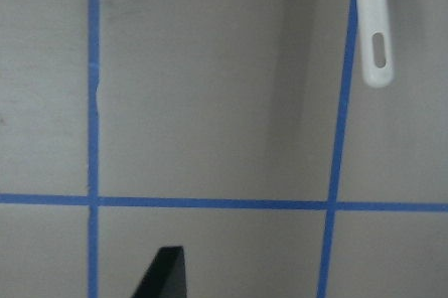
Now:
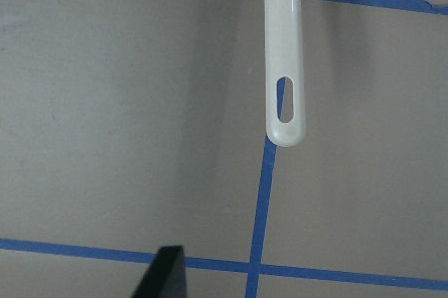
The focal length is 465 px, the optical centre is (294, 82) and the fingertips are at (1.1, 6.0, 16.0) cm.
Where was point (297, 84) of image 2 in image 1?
[387, 38]
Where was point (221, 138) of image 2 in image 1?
[304, 95]
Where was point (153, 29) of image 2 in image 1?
[248, 8]
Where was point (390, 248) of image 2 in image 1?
[440, 179]
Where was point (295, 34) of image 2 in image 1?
out of view
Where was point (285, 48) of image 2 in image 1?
[376, 10]
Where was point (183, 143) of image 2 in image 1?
[273, 102]
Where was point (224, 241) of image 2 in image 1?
[306, 184]
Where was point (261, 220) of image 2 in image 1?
[337, 164]
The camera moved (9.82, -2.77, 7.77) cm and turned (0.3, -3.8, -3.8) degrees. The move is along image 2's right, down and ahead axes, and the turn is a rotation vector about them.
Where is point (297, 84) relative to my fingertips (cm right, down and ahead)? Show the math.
In image 1: (387, 38)
Lens distortion: small
Without the rotation = (387, 38) rotated by (-0.3, 3.8, 3.8) degrees = (422, 47)
Parallax in x = 422 − 297 = 125 px
Pixels from centre = 422 − 294 = 128 px
Depth = (focal length × move right − pixels from centre × move ahead) / parallax = (465 × 9.82 − 128 × 7.77) / 125 = (4566.3 − 994.56) / 125 = 3571.74 / 125 = 28.6 cm
Right of the camera = (x − centre x) × depth / focal length = (297 − 294) × 28.6 / 465 = 0.2 cm
Down from the camera = (y − centre y) × depth / focal length = (84 − 82) × 28.6 / 465 = 0.1 cm
From the fingertips = (right, down, depth) − fingertips = (0.2, 0.1, 28.6) − (1.1, 6.0, 16.0) = (-0.9, -5.9, 12.6) cm
Would closing now pinch that exact spot? no
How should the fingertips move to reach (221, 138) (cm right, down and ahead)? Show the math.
In image 1: (304, 95)
Lens distortion: small
Without the rotation = (304, 95) rotated by (-0.3, 3.8, 3.8) degrees = (334, 99)
Parallax in x = 334 − 221 = 113 px
Pixels from centre = 334 − 294 = 40 px
Depth = (focal length × move right − pixels from centre × move ahead) / parallax = (465 × 9.82 − 40 × 7.77) / 113 = (4566.3 − 310.8) / 113 = 4255.5 / 113 = 37.7 cm
Right of the camera = (x − centre x) × depth / focal length = (221 − 294) × 37.7 / 465 = -5.9 cm
Down from the camera = (y − centre y) × depth / focal length = (138 − 82) × 37.7 / 465 = 4.5 cm
From the fingertips = (right, down, depth) − fingertips = (-5.9, 4.5, 37.7) − (1.1, 6.0, 16.0) = (-7.0, -1.5, 21.7) cm
Would closing now pinch that exact spot? no
